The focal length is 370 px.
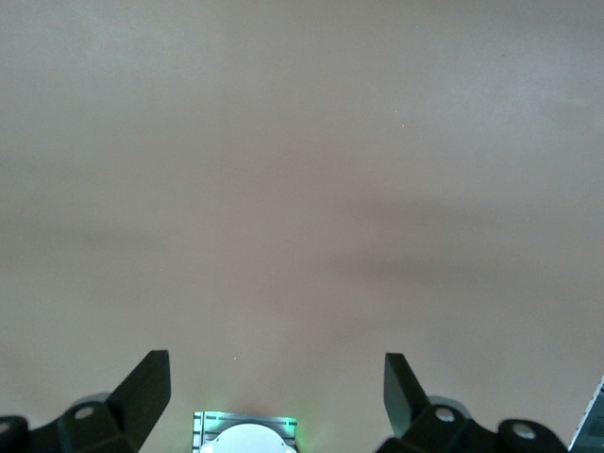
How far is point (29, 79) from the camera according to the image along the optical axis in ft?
1.631

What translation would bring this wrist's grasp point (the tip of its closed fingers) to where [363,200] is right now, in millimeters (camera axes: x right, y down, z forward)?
(103, -102, 406)

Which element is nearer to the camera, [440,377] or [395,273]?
[395,273]

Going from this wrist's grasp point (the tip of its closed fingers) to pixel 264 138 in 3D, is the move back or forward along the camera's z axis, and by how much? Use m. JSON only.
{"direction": "forward", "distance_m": 0.370}

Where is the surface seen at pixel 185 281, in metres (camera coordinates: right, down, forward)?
(-0.196, 0.089, 0.602)

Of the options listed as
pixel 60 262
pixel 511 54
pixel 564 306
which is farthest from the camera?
pixel 564 306

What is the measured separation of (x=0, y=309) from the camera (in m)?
0.605

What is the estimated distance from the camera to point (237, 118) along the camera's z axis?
52.3 cm

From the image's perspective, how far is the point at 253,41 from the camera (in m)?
0.493

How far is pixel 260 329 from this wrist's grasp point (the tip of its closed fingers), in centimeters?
49.2

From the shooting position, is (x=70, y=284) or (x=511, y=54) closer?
(x=511, y=54)

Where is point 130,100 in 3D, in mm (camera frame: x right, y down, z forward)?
(-244, -179, 510)

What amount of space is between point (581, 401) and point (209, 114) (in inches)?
34.47

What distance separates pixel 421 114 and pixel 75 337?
676 mm

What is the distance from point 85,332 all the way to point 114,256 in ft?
0.527

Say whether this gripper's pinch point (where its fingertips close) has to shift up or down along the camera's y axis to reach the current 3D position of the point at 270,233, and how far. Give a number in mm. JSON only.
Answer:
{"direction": "up", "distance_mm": 51}

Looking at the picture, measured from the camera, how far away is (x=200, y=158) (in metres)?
0.539

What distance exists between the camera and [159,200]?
557mm

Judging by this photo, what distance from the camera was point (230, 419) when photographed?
0.699 meters

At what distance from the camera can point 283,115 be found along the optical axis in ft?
1.721

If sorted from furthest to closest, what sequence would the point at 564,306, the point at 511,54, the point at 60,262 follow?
the point at 564,306, the point at 60,262, the point at 511,54

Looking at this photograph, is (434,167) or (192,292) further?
(192,292)

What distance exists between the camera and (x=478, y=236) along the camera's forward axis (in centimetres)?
59.6

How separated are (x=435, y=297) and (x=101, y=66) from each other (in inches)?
24.57

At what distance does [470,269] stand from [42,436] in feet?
2.045

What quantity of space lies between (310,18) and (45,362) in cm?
71.7

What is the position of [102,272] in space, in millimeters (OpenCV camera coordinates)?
(-329, 72, 591)
